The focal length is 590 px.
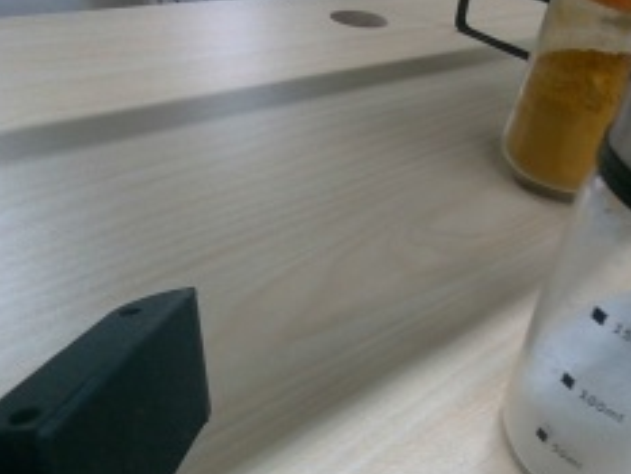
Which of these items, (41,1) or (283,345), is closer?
(283,345)

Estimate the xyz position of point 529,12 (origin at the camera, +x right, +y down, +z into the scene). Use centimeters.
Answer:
(23.0, -24.3, 61.3)

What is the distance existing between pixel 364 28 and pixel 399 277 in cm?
33.6

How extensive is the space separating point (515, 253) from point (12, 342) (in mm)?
189

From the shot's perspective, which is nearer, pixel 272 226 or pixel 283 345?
pixel 283 345

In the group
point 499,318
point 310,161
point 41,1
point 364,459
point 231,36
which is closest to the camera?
point 364,459

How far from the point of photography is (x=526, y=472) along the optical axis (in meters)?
0.158

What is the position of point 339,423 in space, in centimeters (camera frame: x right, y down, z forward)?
(0.8, 5.5, 17.1)

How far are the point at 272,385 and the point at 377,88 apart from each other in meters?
0.264

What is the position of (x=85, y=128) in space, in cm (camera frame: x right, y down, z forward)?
(-11.1, -5.3, 31.3)

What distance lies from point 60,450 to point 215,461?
10.5 cm

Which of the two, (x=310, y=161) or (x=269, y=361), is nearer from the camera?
(x=269, y=361)

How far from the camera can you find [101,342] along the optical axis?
7.8 centimetres

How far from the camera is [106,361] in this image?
0.238ft

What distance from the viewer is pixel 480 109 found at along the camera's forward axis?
38.4cm

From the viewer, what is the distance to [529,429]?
0.151m

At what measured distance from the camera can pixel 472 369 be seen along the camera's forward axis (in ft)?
0.624

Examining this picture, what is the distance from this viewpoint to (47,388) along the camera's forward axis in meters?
0.068

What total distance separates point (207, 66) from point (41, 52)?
0.310ft

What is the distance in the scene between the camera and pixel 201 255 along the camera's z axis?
0.767 ft

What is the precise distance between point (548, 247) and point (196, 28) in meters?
0.319

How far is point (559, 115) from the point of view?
26.4cm

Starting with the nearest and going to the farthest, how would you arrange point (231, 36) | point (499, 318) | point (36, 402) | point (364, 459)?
point (36, 402) → point (364, 459) → point (499, 318) → point (231, 36)
